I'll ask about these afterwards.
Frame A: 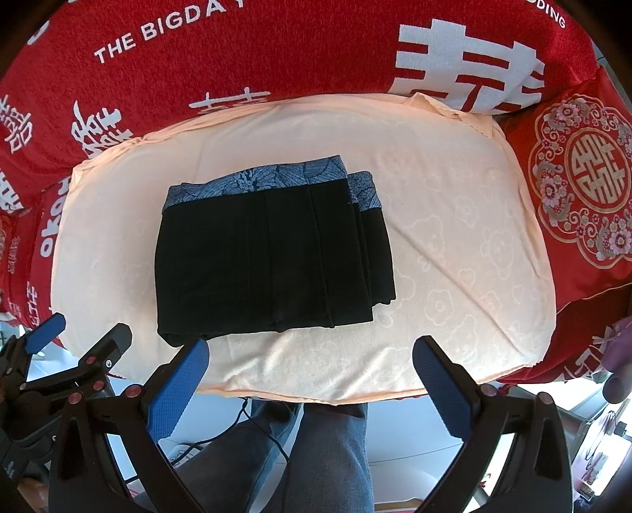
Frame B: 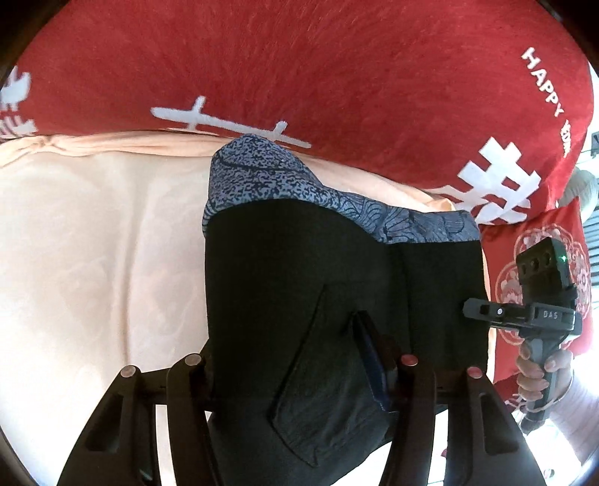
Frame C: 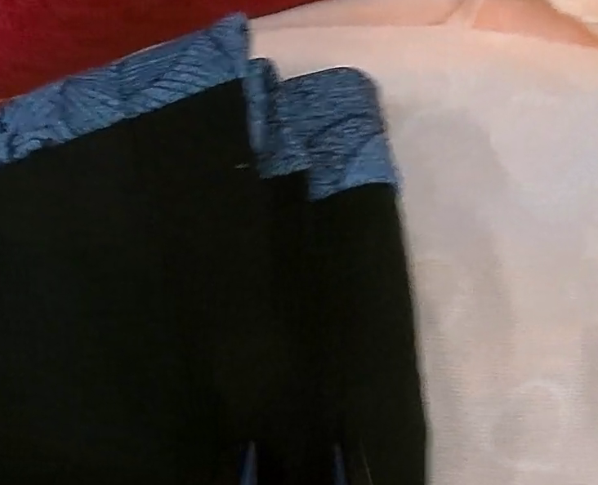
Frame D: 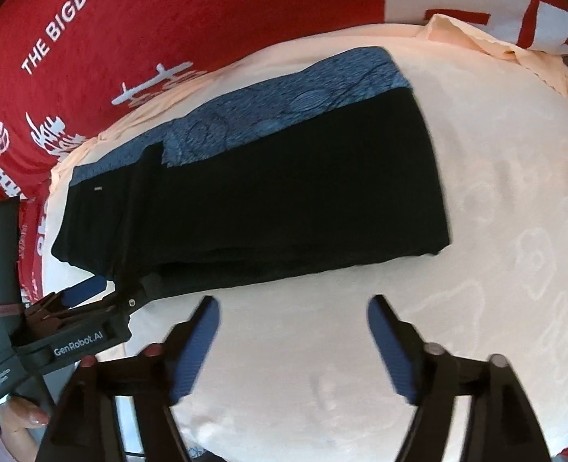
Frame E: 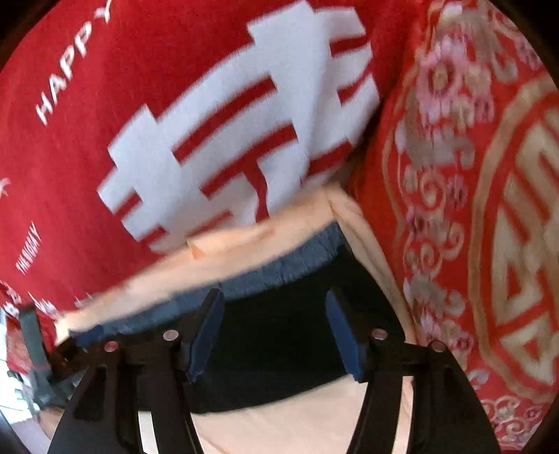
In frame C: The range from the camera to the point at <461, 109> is 19 cm.
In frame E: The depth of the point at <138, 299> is 28 cm.
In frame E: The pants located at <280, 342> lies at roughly 19 cm from the camera.
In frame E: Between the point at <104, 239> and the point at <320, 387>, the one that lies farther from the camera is the point at <104, 239>.
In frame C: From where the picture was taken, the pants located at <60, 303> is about 15 cm away.
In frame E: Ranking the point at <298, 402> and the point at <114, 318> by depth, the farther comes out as the point at <114, 318>.
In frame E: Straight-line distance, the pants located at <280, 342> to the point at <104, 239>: 22 cm.
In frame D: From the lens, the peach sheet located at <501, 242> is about 12 cm away.
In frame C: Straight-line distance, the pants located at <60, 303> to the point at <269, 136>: 9 cm.
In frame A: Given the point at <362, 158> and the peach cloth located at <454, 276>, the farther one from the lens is the point at <362, 158>.
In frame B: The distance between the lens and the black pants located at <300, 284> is 10 cm.
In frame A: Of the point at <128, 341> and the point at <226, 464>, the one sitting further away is the point at <226, 464>.
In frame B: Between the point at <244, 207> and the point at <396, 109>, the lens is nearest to the point at <244, 207>.
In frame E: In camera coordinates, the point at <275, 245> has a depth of 22 cm.
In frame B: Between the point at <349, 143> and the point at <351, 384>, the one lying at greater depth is the point at <349, 143>.
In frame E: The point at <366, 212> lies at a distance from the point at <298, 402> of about 20 cm.
